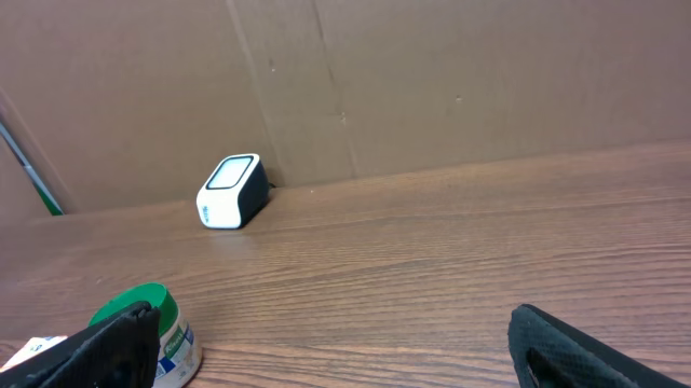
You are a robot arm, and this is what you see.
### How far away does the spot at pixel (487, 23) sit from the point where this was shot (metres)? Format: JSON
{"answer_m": 0.495}

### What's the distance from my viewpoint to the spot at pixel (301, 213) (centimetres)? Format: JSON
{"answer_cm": 57.5}

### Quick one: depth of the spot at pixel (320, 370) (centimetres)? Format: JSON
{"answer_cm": 30.1}

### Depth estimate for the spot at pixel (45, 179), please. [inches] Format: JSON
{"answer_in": 36.2}

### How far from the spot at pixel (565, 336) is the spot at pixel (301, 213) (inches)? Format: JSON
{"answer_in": 20.3}

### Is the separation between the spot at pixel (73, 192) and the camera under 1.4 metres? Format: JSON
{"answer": true}

